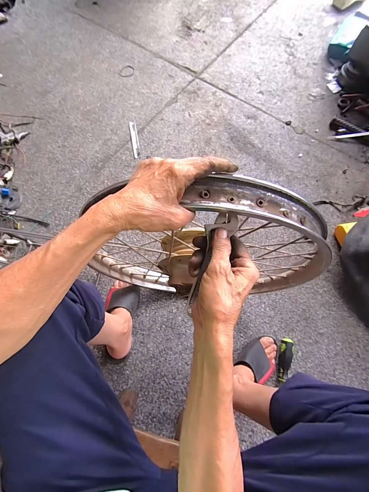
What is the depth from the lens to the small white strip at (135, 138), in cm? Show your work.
Opposite edges: (131, 121), (137, 159)
Real size across the line of sight ≈ 13.7 cm
Apparent size = sqrt((137 - 131)^2 + (159 - 121)^2) = 38 px
Focal length ≈ 240 px
Depth = focal length * real size / apparent size = 240 * 13.7 / 38 = 86.5 cm
